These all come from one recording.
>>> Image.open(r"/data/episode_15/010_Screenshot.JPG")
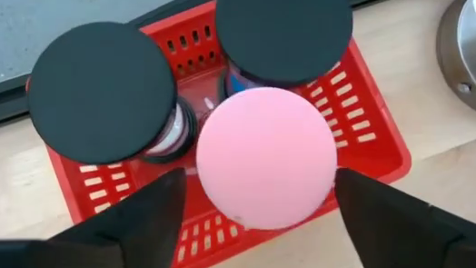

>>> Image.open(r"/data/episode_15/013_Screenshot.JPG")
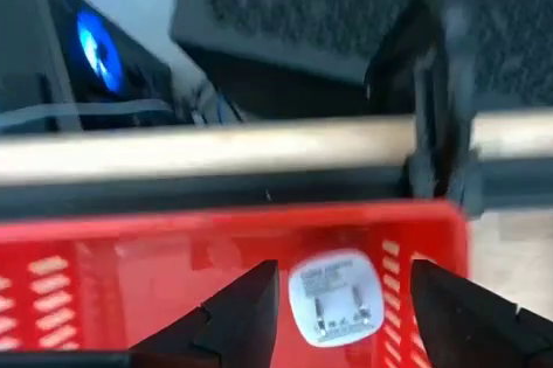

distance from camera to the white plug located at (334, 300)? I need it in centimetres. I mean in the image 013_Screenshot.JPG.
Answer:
Approx. 11.8cm
